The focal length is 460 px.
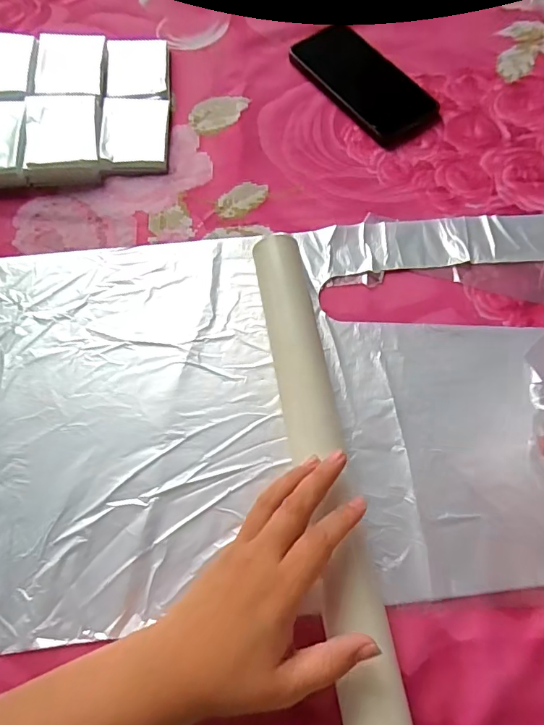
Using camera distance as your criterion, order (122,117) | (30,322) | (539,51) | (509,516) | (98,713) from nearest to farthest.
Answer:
(98,713), (509,516), (30,322), (122,117), (539,51)

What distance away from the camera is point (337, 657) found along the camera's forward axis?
23.8cm

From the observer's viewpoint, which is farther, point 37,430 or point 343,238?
point 343,238

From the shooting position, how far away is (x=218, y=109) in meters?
0.467

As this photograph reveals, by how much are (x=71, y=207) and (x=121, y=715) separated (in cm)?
38.7

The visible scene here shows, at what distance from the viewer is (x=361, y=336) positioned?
379 mm

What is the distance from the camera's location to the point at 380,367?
36.9cm

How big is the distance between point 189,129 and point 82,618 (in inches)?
16.92

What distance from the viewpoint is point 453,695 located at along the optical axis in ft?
0.945

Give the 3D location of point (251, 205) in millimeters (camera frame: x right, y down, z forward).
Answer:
(-19, -146, 427)

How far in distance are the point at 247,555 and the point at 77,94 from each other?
1.455 ft

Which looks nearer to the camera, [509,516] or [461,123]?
[509,516]

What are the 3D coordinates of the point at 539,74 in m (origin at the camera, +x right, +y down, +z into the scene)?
(0.280, -0.302, 0.482)

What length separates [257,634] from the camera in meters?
0.235

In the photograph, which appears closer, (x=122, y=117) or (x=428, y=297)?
(x=428, y=297)

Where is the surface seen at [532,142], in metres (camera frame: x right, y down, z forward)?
(0.255, -0.214, 0.450)

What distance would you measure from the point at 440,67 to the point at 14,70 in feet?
1.395

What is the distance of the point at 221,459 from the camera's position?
34.7 centimetres

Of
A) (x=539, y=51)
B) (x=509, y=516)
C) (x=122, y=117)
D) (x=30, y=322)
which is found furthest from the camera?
(x=539, y=51)

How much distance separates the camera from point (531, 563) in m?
0.317

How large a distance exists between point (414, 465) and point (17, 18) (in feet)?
2.008

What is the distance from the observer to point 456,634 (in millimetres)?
299

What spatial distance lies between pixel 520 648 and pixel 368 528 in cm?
11.6
